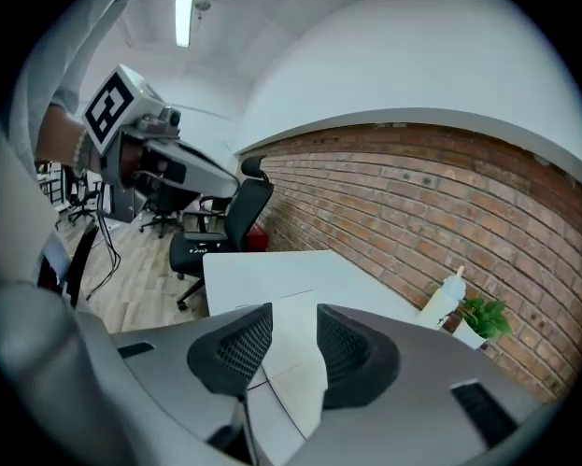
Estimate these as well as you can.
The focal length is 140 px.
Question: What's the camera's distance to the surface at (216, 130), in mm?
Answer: 2419 millimetres

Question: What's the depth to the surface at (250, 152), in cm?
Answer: 219.9 centimetres

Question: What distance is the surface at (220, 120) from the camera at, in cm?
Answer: 237.9 centimetres

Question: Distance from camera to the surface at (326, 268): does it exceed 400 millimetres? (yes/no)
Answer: yes

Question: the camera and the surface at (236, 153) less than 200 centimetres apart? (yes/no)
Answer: no

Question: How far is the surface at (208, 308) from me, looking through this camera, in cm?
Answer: 24.1 centimetres

